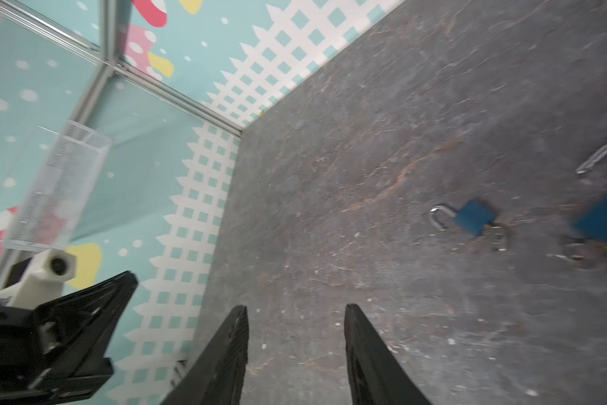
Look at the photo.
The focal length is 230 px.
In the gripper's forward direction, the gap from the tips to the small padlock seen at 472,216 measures 4.9 inches.
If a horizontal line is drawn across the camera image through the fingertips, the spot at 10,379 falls below it.
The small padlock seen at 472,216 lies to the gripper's right.
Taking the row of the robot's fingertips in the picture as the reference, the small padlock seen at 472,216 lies above it.
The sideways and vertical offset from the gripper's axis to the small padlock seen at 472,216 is 6.8 inches to the right and 1.3 inches down.
